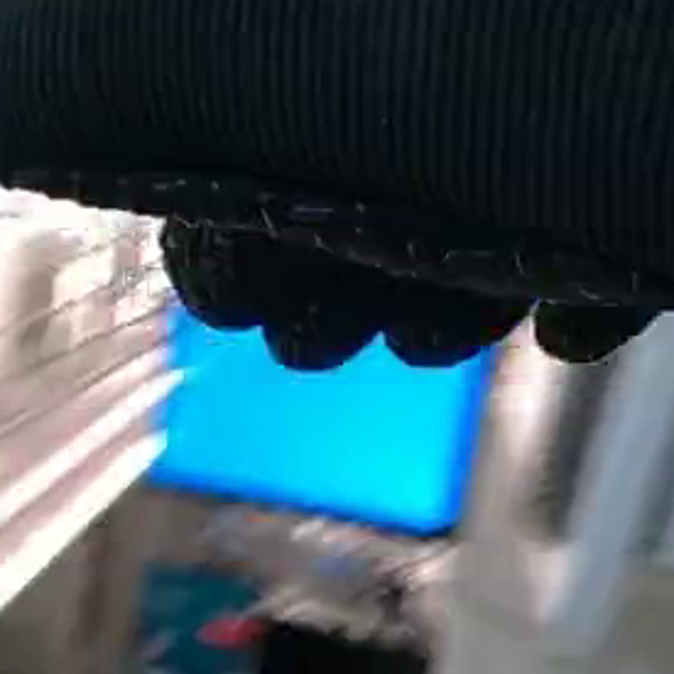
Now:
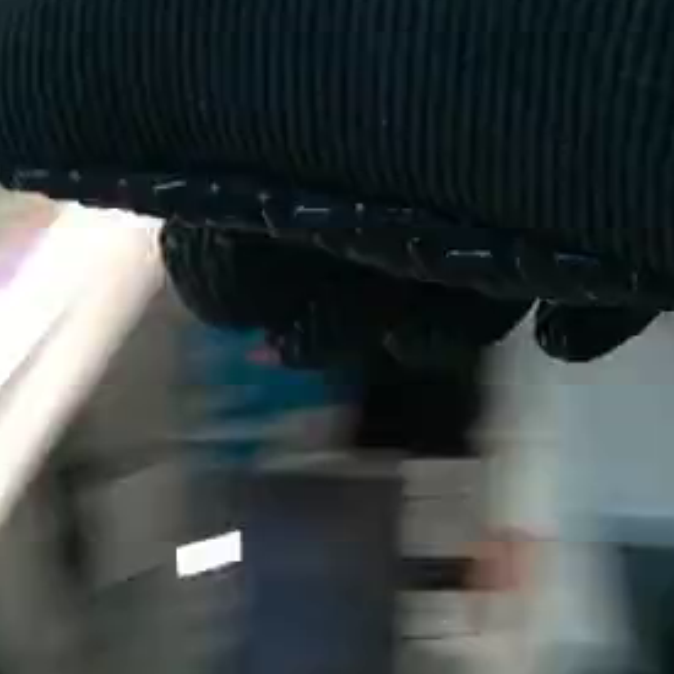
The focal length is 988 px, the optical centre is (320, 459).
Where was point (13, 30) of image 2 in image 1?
on the gripper
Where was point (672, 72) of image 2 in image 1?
on the gripper
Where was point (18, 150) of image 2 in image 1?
on the gripper
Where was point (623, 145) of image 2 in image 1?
on the gripper
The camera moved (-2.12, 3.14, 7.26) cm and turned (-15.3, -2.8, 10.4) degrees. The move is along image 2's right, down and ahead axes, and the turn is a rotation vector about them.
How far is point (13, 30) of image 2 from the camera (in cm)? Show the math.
Match in image 1: it moves with the camera, so can't triangulate
Depth ≈ 7.4 cm
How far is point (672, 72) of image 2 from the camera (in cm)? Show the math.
Match in image 1: it moves with the camera, so can't triangulate
Depth ≈ 5.8 cm
